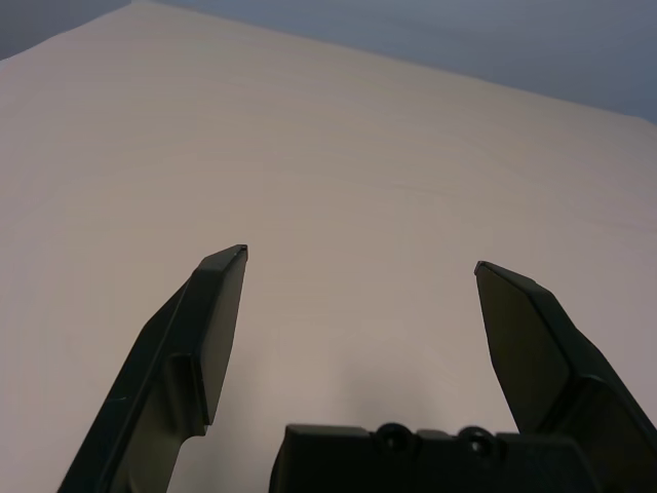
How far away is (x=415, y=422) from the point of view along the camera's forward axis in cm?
18.8

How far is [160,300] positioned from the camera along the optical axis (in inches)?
8.11

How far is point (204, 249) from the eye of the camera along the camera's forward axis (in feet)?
0.78
